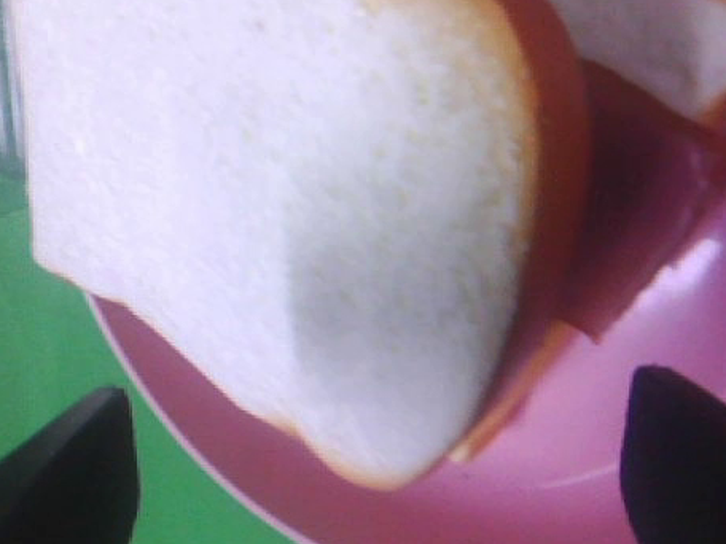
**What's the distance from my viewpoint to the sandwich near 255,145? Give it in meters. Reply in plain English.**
Maybe 0.136 m.

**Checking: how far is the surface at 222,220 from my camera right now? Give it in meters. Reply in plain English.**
Roughly 0.148 m from the viewpoint.

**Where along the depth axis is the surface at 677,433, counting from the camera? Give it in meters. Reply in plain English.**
About 0.102 m from the camera.

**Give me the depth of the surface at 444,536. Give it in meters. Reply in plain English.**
About 0.186 m from the camera.

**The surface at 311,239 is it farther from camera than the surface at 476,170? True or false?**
true

